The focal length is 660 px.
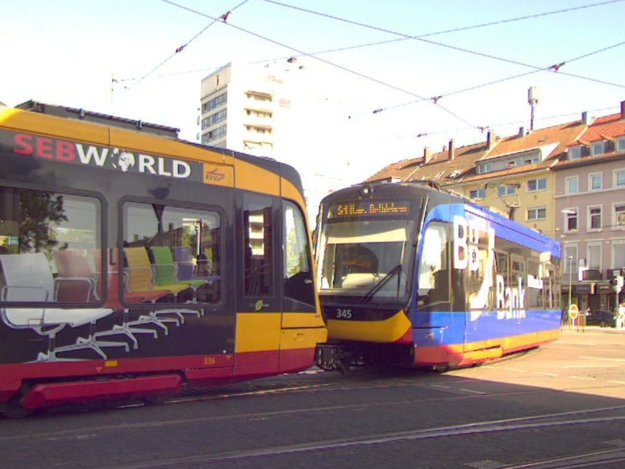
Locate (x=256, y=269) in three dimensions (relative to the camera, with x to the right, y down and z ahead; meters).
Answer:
(-0.79, 0.48, 9.15)

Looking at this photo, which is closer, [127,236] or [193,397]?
[127,236]

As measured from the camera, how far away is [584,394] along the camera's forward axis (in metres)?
9.96

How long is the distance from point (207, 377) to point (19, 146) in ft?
11.9

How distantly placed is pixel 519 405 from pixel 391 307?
299cm

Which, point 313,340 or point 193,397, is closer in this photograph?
point 193,397

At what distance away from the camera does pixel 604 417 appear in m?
8.10

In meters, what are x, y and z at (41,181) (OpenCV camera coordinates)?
(-2.98, -0.56, 7.00)

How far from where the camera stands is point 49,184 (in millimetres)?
6881

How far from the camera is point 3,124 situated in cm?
670

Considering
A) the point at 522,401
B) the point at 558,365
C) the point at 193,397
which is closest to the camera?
the point at 193,397

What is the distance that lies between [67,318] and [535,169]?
67.1 metres

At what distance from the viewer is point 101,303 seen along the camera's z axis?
23.8 ft

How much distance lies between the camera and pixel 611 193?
62950mm

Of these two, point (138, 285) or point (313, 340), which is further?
point (313, 340)

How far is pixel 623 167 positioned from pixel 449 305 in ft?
184

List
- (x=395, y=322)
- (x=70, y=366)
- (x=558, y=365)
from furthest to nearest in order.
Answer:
(x=558, y=365) > (x=395, y=322) > (x=70, y=366)

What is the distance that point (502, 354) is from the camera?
54.9ft

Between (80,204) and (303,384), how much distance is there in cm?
431

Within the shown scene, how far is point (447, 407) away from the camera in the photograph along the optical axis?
832cm

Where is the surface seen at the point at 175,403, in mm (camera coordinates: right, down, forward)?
(-1709, 2017, 7947)

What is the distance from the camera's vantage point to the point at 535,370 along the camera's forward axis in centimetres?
1286

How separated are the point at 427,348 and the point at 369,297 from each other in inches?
51.2
